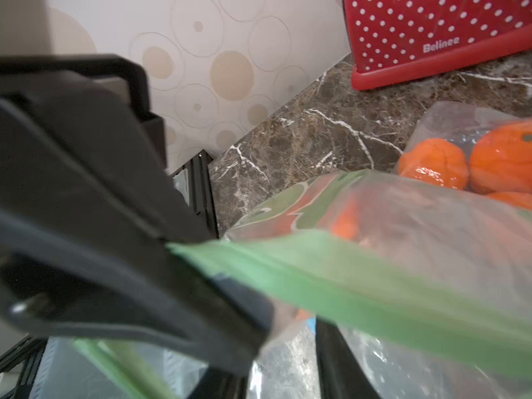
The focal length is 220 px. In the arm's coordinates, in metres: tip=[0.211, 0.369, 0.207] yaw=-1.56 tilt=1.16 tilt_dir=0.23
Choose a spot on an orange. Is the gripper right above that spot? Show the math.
Orange: at (519, 158)
Spot straight below the gripper: (284, 325)
Offset right in the picture ≈ 0.173 m
Offset up in the picture ≈ 0.131 m
Picture right, in the arm's axes = (cos(yaw), sin(yaw)) = (cos(-1.56), sin(-1.56)) = (0.011, -1.000)
Picture up, in the arm's axes = (-sin(yaw), cos(yaw)) = (1.000, 0.011)
Move = offset right × picture right + offset up × picture up = 0.173 × (0.011, -1.000) + 0.131 × (1.000, 0.011) = (0.133, -0.172) m
Goal = tip + move = (0.211, 0.369) + (0.133, -0.172) = (0.344, 0.197) m
Length of the move = √(0.133² + (-0.172)²) = 0.217 m
Lined up (within 0.02 m)? 0.217 ≥ 0.02, so no
